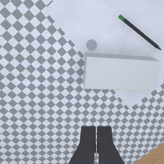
which of point (124,110) and the box at pixel (120,72) does the camera see from farther away
(A) point (124,110)
(B) the box at pixel (120,72)
-> A
Quick one: depth of the pen at pixel (138,32)?
(A) 0.762 meters
(B) 0.347 meters
(C) 0.158 meters
(D) 0.072 meters
-> B
dist point (15,67) to the box at pixel (120,72)?
(A) 0.464 meters
(B) 0.945 meters
(C) 0.112 meters
(D) 0.228 meters
-> D
From where this photo was taken, how far away is the coin at pixel (91,45)?
(A) 1.431 meters
(B) 0.357 meters
(C) 0.715 meters
(D) 2.865 meters
-> B
Let me know the depth of point (29,28).
(A) 0.691 meters
(B) 1.388 meters
(C) 0.344 meters
-> C
Give the depth of point (82,84) relative to the camera.
(A) 0.394 meters
(B) 0.239 meters
-> A
how far away is point (15,67) from the camera in this shot
(A) 0.660 meters
(B) 0.372 meters
-> B
